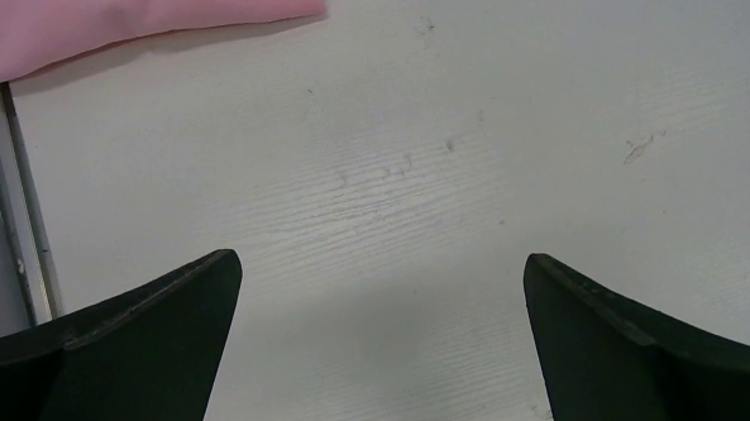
How far does the hand need to go straight ahead to be even with the metal rail at (x=25, y=200), in centimetres?
Answer: 12.9 cm
how far left-right is the metal rail at (x=25, y=200) relative to the hand
(Unit: centimetres)
Answer: left: 24.7 cm
